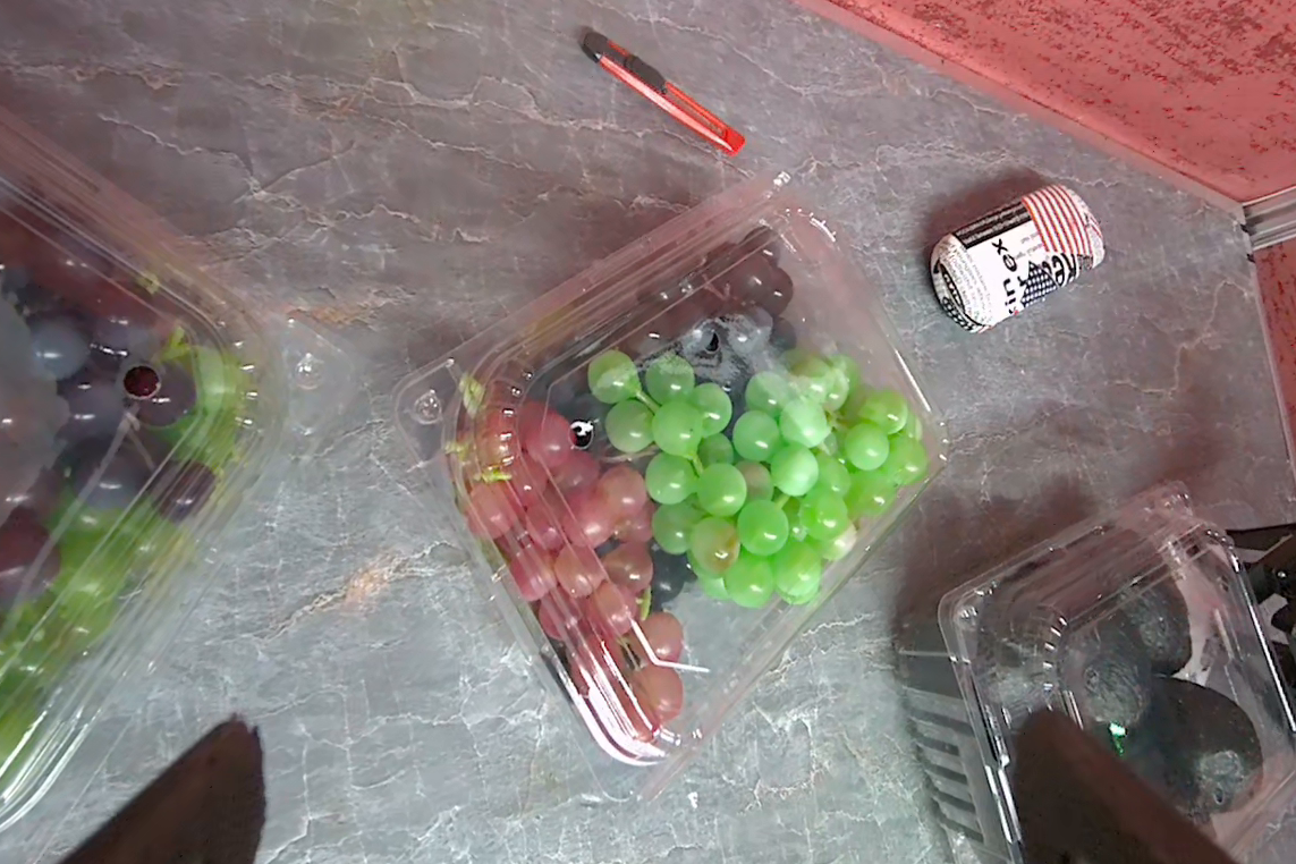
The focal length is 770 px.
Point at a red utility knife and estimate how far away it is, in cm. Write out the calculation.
Pixel: (620, 64)
Opposite edges: (583, 35), (741, 147)
Size in the image = sqrt((741 - 583)^2 + (147 - 35)^2) = 194 px
Physical size: about 10.3 cm
Depth = focal length * physical size / size in the image = 770 * 10.3 / 194 = 40.9 cm
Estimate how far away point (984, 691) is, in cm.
33.1
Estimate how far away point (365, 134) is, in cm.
33.2
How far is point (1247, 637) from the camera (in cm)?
40.5
